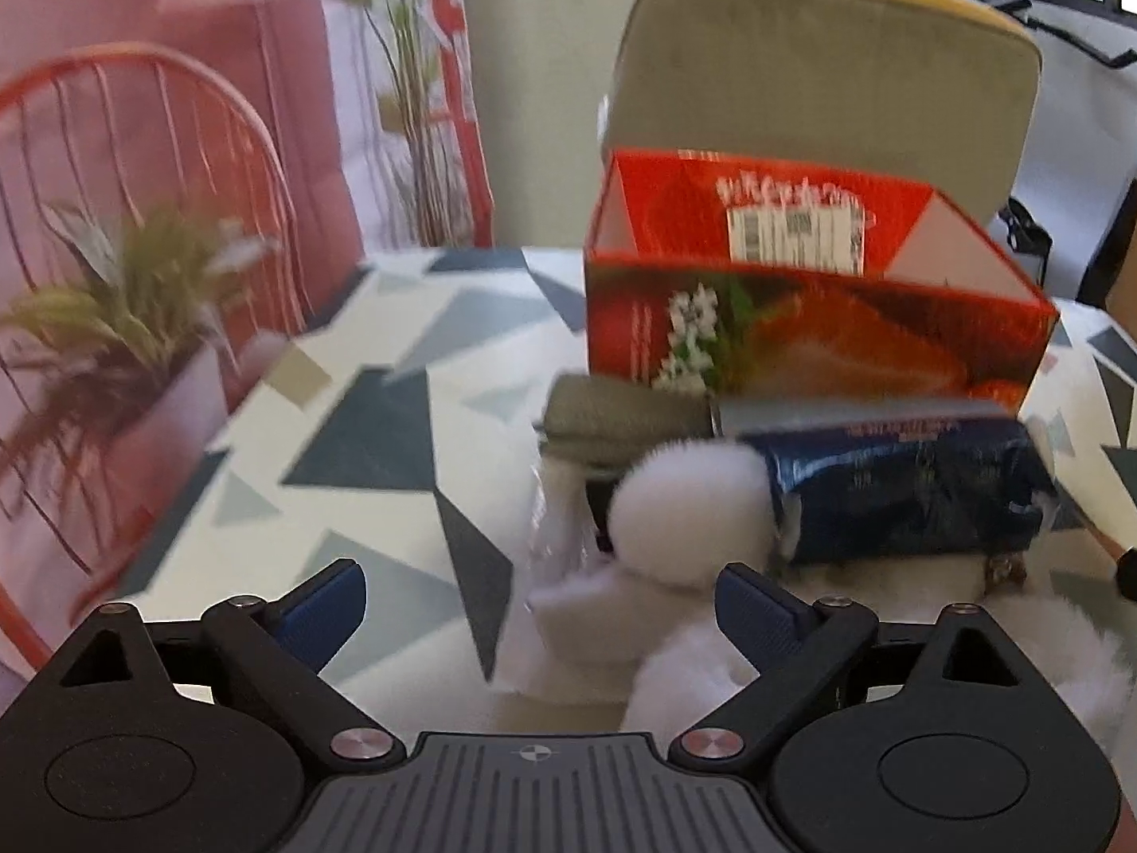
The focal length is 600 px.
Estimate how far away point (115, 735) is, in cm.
5.1
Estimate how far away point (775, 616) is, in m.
0.11
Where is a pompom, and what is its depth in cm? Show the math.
Position in the image: (691, 510)
Endpoints: (609, 528), (771, 507)
Size in pixels = √((771 - 609)² + (528 - 507)²) = 163 px
Physical size ≈ 6.7 cm
Distance from the camera = focal length × physical size / size in pixels = 600 × 6.7 / 163 = 24.7 cm
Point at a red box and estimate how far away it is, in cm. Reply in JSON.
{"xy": [727, 272], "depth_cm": 30.2}
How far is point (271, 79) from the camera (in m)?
0.42
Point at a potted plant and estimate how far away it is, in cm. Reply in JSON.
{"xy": [125, 345], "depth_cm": 33.5}
